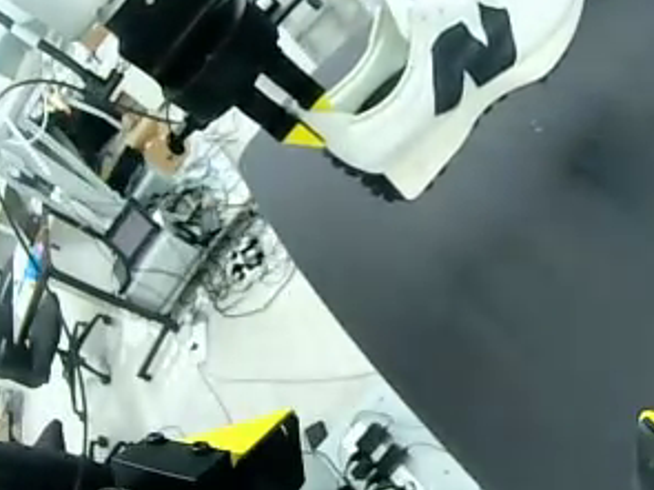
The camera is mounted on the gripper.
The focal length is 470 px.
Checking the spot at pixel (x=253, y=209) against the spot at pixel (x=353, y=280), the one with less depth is the spot at pixel (x=353, y=280).
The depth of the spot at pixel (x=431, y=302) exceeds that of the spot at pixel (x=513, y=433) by 11.9 cm.
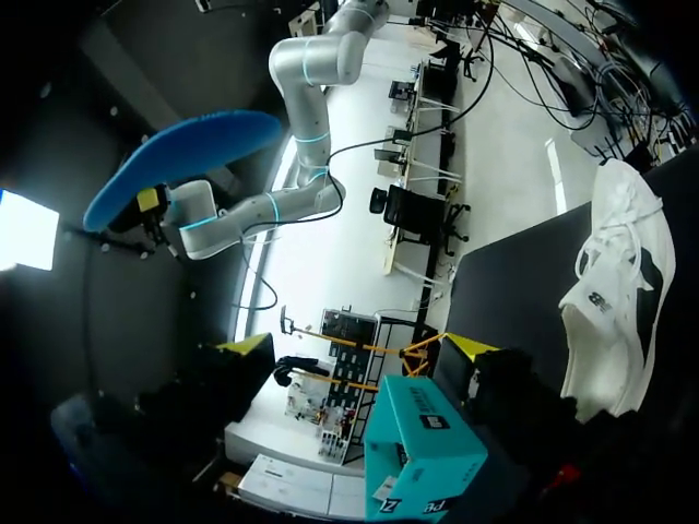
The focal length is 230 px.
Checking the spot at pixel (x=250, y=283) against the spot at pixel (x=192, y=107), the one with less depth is the spot at pixel (x=192, y=107).
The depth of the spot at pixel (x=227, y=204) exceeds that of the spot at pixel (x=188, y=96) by 135.5 cm.
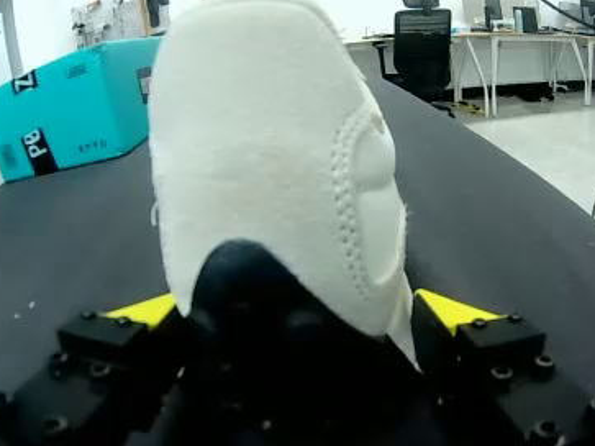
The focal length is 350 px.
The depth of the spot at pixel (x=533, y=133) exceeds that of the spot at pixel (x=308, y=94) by 212.6 cm.
